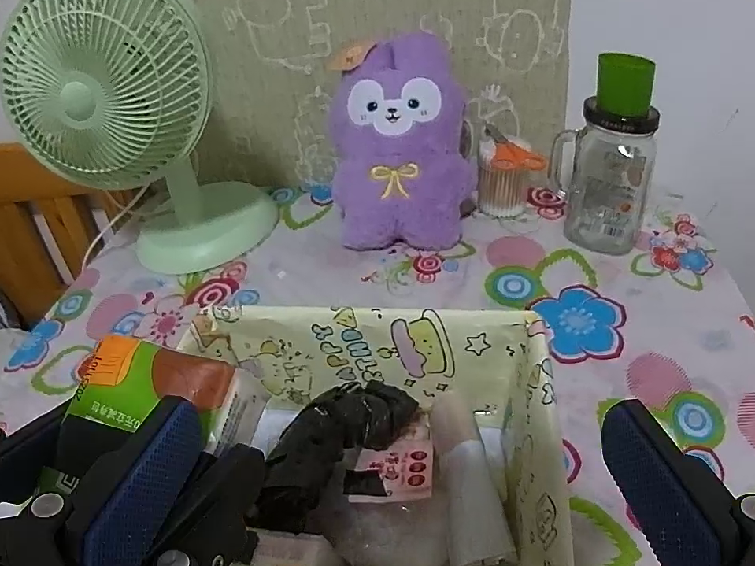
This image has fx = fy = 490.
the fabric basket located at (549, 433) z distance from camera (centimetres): 19.1
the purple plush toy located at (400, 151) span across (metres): 0.129
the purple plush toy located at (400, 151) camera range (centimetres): 44.2
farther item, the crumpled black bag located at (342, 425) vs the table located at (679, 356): table
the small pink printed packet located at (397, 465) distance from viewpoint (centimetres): 23.3
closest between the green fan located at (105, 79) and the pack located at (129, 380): pack
